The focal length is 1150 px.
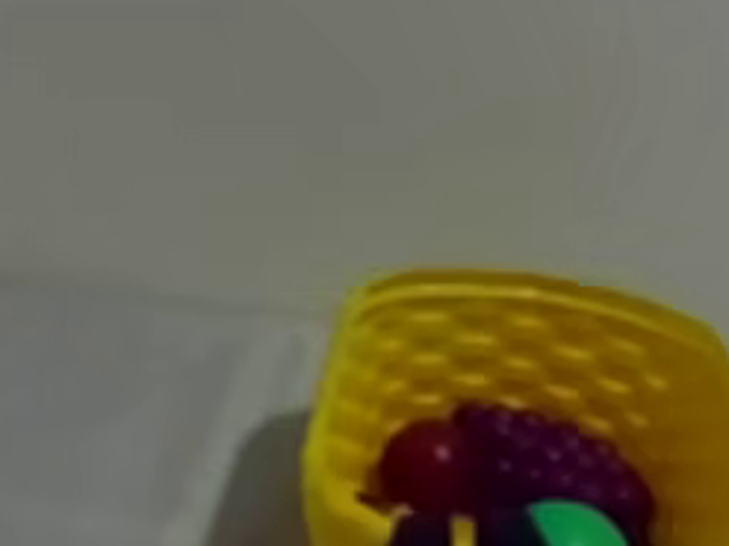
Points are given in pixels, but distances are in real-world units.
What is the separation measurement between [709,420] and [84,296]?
0.446 m

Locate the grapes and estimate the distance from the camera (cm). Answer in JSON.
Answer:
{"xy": [523, 455], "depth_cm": 57.1}

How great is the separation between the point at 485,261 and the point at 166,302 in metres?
0.220

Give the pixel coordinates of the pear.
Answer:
[577, 535]

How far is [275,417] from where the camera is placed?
66.4 cm

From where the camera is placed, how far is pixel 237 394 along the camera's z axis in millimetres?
686

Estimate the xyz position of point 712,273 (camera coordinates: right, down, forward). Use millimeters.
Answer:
(230, 0, 733)

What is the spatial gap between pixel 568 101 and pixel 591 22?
53 mm

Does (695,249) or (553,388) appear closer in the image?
(553,388)

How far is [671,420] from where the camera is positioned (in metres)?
0.568

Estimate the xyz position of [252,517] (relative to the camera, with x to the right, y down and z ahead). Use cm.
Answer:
(-5.8, 12.6, 57.8)

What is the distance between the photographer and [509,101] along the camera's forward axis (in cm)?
70.4

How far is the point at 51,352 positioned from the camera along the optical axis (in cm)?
72.1

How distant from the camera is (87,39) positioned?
715 millimetres

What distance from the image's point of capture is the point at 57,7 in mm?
708

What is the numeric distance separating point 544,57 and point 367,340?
0.755 ft

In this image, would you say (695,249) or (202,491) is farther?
(695,249)

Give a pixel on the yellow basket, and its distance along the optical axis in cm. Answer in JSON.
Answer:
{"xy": [538, 352], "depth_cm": 61.1}

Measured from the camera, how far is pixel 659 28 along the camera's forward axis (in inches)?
26.53
